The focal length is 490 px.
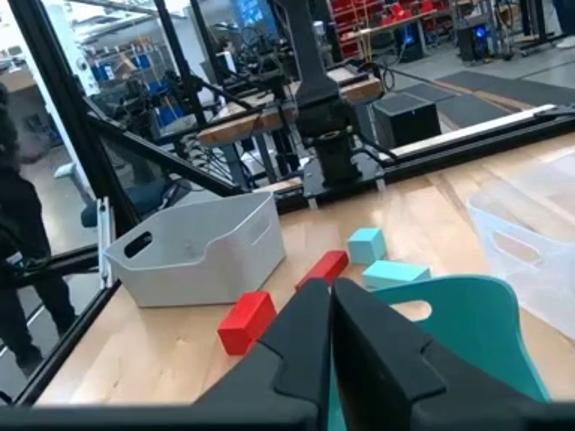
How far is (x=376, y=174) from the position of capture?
71.5 centimetres

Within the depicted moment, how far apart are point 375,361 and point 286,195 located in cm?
67.6

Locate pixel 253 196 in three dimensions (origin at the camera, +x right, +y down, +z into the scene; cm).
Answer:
(-4.1, -2.3, 58.4)

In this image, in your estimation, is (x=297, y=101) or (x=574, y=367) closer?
(x=574, y=367)

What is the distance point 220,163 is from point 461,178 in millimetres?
1619

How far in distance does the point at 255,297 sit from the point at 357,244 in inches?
4.98

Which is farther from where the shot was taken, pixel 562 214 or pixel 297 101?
pixel 297 101

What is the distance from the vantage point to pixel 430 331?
0.316m

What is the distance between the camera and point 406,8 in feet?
15.962

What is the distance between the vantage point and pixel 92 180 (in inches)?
29.19

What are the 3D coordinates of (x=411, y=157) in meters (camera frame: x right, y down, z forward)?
(0.195, -0.091, 0.750)

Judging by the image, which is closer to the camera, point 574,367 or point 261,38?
point 574,367

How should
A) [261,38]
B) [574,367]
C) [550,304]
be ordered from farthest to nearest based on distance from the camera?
[261,38] → [550,304] → [574,367]

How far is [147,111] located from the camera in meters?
2.044

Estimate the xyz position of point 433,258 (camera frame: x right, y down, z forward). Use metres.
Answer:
(0.148, 0.043, 0.483)

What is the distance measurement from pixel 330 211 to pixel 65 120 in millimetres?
417

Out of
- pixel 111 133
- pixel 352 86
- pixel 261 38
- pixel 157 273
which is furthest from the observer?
pixel 261 38

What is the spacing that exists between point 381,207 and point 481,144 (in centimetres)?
19.4

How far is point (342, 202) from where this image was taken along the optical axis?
0.710 m

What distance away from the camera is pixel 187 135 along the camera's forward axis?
2.028 m

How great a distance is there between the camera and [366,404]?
0.250 feet

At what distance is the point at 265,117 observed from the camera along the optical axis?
190.0 centimetres

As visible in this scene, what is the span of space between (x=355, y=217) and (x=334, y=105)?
0.597 ft
